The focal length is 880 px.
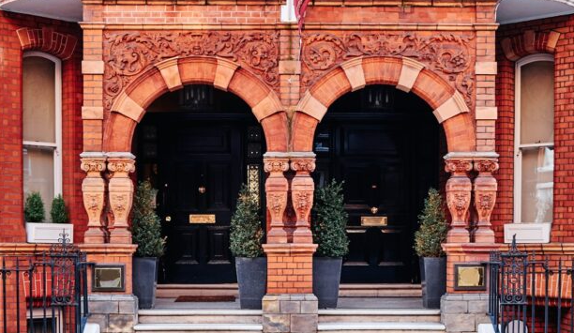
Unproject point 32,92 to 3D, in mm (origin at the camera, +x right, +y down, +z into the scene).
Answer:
(-3274, -953, 11243)

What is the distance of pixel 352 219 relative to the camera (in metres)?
12.6

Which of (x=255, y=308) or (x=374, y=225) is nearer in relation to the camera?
(x=255, y=308)

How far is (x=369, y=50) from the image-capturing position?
999 centimetres

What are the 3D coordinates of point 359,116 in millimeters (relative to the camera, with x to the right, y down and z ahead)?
(1043, -714, 12543)

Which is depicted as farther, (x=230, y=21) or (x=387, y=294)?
(x=387, y=294)

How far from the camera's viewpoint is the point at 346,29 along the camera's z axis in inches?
393

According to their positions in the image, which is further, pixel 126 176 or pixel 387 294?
pixel 387 294

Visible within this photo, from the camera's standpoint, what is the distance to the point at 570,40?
10.8m

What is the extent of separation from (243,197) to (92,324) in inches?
90.0

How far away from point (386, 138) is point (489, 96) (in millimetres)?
2837

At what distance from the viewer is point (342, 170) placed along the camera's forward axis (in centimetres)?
1262

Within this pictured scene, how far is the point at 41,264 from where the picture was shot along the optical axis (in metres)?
10.2

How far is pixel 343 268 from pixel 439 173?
1.94 m

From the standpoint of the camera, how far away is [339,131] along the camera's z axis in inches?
497

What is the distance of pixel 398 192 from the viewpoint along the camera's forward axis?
12.6m

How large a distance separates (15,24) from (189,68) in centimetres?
243

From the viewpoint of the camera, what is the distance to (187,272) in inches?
495

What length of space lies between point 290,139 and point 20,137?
11.4ft

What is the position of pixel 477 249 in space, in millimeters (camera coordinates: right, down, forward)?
(2146, 927, 9872)

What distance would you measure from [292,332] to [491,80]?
3.64m
